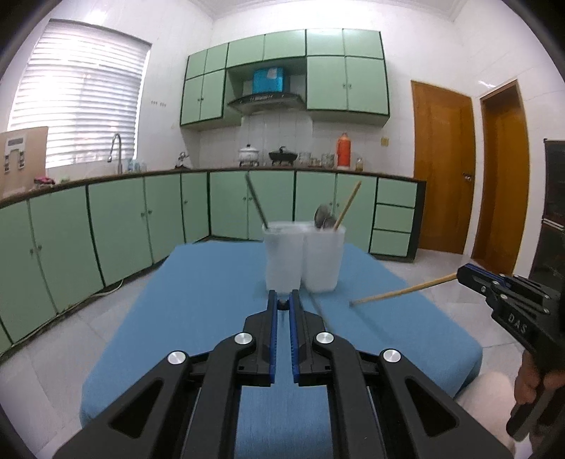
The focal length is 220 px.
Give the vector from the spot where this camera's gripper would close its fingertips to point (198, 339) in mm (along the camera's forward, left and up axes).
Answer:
(136, 119, -105)

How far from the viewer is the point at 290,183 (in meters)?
1.91

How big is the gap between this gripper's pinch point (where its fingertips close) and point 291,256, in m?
0.25

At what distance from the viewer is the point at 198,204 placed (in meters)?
2.06

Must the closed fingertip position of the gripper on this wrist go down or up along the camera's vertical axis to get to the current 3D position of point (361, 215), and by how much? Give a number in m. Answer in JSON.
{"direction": "up", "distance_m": 0.254}

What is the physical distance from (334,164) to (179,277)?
1770mm

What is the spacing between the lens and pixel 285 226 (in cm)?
42.6

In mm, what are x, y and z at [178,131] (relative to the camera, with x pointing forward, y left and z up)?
(2167, 1259, 1323)

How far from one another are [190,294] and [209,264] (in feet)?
0.45

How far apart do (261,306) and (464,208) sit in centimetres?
273.6

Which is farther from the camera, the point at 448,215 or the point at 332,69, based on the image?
the point at 448,215

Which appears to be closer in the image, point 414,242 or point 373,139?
point 414,242

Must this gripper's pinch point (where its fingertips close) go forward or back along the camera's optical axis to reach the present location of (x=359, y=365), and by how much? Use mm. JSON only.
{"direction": "back", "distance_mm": 71}

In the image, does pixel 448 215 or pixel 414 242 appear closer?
pixel 414 242

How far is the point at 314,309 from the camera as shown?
0.35 metres

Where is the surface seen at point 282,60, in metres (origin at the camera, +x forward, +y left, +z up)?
(1.653, 0.001, 1.846)

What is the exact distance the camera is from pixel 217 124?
2.24 metres

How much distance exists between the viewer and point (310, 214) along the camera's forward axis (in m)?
1.94

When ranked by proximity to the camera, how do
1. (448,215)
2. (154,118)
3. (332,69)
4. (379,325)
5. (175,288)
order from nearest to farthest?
1. (379,325)
2. (175,288)
3. (332,69)
4. (154,118)
5. (448,215)

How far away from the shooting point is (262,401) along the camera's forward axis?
18.3cm

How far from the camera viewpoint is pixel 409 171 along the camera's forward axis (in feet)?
6.57

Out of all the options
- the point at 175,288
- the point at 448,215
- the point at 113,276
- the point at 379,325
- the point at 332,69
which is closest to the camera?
the point at 379,325

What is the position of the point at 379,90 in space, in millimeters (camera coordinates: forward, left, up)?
(1484, -884, 1373)

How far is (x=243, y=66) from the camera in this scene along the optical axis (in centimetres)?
175.3

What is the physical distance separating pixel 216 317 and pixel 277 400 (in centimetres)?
17.3

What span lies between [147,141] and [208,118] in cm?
72.1

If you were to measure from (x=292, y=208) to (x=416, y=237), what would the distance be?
3.885ft
